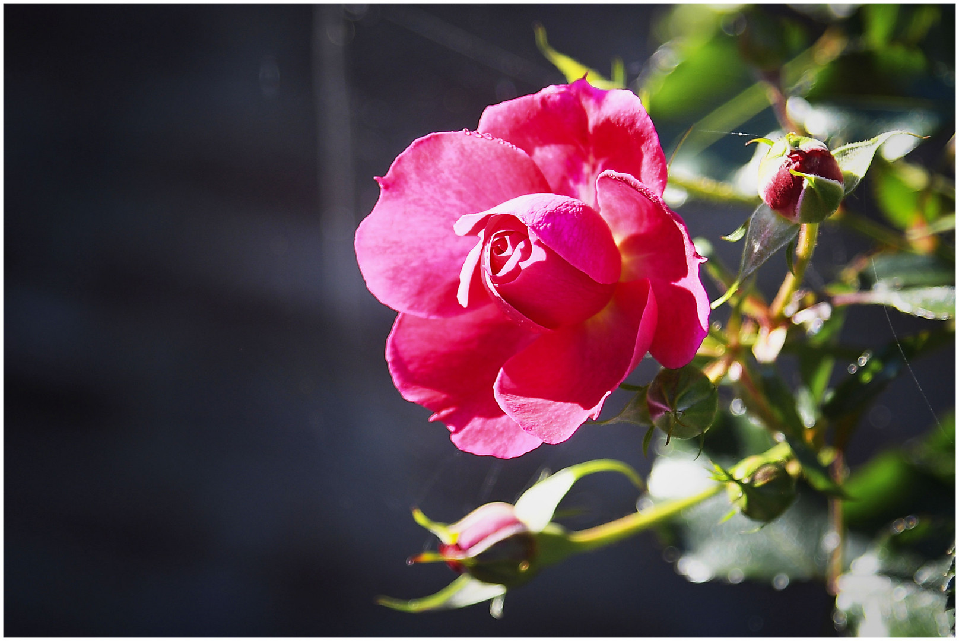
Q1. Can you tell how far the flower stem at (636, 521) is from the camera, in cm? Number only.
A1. 18.8

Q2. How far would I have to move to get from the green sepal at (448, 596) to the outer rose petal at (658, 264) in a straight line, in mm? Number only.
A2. 86

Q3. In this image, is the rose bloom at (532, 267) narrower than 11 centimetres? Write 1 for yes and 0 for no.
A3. 1

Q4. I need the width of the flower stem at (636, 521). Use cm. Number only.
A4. 0.4

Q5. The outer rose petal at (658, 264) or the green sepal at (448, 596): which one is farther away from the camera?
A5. green sepal

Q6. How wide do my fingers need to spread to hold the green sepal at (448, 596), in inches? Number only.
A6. 0.2

